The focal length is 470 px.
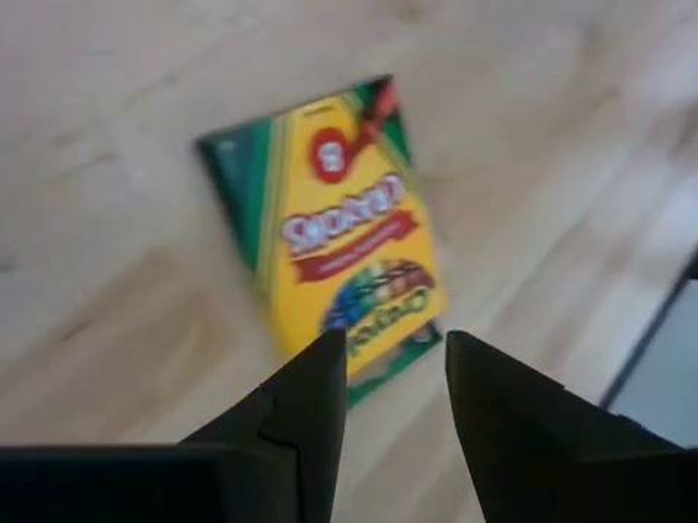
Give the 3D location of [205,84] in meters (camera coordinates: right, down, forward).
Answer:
(-0.042, -0.052, 0.139)

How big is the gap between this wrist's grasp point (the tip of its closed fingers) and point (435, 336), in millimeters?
106

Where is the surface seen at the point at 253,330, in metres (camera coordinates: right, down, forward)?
(-0.033, 0.024, 0.162)

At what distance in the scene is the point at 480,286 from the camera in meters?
0.227

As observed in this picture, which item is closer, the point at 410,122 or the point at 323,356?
the point at 323,356

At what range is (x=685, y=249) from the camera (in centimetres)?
36.3

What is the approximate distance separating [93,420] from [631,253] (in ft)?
1.057

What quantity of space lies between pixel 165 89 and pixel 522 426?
0.124 meters

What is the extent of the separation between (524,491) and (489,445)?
0.041 ft

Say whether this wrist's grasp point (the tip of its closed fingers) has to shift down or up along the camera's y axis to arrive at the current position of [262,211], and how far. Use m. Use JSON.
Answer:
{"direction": "up", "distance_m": 0.036}

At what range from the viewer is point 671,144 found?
319 millimetres

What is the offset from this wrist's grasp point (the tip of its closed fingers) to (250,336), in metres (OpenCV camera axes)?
(-0.045, 0.006, 0.053)

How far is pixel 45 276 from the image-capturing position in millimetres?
124

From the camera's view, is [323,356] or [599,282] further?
[599,282]

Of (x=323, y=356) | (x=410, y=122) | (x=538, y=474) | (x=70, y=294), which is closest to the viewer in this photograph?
(x=538, y=474)

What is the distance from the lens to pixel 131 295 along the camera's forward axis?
13.7 centimetres

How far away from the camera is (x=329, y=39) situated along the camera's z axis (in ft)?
0.523

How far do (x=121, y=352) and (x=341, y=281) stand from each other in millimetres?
72

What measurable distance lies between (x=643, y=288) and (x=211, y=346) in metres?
0.312

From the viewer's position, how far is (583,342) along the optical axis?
0.296 m

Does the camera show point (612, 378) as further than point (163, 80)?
Yes

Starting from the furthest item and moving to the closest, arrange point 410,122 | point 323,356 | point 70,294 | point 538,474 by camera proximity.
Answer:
point 410,122, point 70,294, point 323,356, point 538,474

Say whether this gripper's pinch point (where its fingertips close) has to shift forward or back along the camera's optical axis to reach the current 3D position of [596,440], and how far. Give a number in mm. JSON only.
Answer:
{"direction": "back", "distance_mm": 51}

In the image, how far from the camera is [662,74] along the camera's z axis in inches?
11.63

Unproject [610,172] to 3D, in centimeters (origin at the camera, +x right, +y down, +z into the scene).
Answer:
(15.6, -5.4, 27.8)

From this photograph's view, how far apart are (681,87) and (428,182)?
9.44 inches

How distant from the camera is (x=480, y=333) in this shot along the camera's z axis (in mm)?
234
